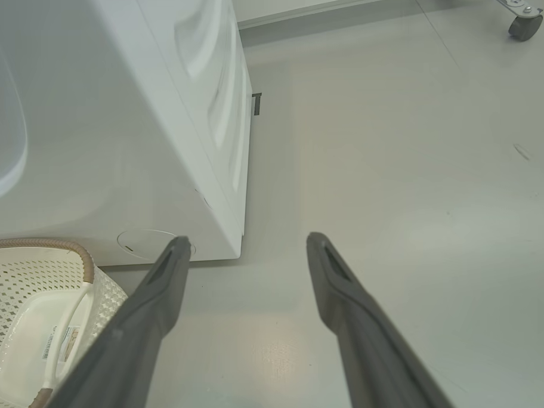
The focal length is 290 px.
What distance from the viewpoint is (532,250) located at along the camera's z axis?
1.387ft

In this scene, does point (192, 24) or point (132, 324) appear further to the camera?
point (192, 24)

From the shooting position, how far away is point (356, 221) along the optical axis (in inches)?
19.14

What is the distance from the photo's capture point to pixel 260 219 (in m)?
0.511

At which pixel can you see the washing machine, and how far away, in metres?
[118, 110], 0.207 metres

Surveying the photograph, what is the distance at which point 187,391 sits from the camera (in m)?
0.379

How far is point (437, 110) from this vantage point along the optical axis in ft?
1.954

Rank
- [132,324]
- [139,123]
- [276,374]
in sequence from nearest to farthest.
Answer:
[132,324] → [139,123] → [276,374]

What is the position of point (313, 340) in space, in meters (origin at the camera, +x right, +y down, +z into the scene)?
(0.054, 0.180, 0.394)

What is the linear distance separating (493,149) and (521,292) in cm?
25.2

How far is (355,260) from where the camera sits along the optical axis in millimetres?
449

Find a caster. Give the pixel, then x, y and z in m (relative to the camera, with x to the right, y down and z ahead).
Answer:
(524, 24), at (0.535, -0.380, 0.637)

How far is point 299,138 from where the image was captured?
606 millimetres

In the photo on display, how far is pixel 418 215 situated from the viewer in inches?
18.77

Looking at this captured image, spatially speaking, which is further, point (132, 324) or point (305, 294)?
point (305, 294)

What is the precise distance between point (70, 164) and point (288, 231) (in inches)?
12.89

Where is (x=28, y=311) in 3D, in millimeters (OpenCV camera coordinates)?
(-427, 188, 477)

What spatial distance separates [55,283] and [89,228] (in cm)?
19.5

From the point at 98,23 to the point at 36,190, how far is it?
0.718ft
